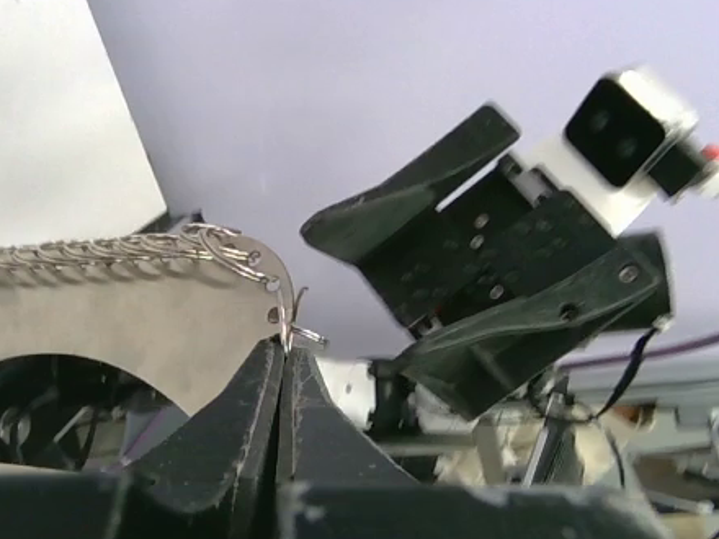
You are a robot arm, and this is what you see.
**Tell me the distance from the camera to the spot at pixel (675, 507).**
Roughly 605 mm

**Please report the distance between the lens and the spot at pixel (654, 281).**
Roughly 265 mm

**I'm trying to figure out if the spot at pixel (396, 281) or the spot at pixel (4, 72) is closer to the camera. Which?**
The spot at pixel (396, 281)

